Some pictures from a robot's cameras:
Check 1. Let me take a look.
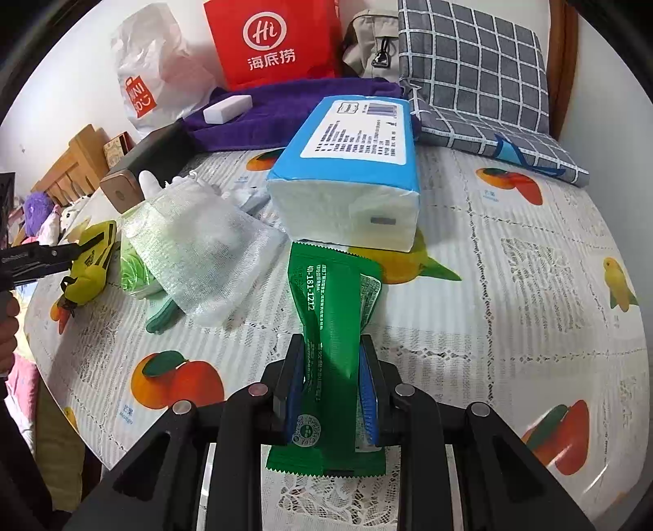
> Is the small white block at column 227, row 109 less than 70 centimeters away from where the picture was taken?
yes
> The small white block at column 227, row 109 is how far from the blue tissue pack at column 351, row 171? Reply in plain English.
Roughly 35.2 centimeters in a straight line.
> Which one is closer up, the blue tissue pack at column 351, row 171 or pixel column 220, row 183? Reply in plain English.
That would be the blue tissue pack at column 351, row 171.
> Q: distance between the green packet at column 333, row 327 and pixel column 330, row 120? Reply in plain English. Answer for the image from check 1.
My estimate is 15.6 centimeters.
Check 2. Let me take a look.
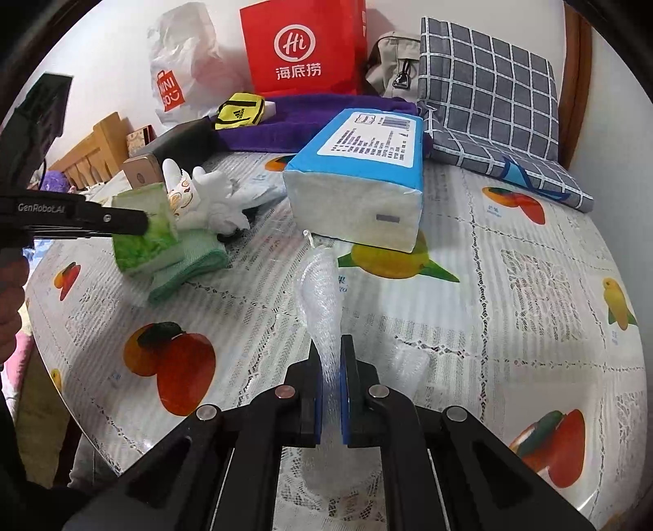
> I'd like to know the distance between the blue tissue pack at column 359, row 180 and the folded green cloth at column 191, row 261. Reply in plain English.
roughly 12.6 centimeters
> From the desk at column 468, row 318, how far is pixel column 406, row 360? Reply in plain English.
About 5.0 centimeters, straight-line.
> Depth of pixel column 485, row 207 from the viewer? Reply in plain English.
It's about 20.5 centimeters away.
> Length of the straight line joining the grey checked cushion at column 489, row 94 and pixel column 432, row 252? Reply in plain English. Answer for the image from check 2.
~34.0 centimeters
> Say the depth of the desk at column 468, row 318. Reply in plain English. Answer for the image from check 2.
Depth: 13.6 centimeters.
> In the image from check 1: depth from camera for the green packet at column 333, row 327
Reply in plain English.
Depth: 11.3 centimeters.
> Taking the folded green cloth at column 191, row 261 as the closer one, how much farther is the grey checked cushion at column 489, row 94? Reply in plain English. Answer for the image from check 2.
by 10.1 centimeters
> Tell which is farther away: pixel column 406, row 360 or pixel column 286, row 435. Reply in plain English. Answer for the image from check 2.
Pixel column 406, row 360.
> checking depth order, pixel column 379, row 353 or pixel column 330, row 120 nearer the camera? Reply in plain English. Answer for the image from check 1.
Going with pixel column 379, row 353.
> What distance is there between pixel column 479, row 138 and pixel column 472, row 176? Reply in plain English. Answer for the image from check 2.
14.2 centimeters or so.
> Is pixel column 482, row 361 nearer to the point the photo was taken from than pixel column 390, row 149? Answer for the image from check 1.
yes
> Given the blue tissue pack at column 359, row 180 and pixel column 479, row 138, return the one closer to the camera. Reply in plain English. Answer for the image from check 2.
The blue tissue pack at column 359, row 180 is closest.
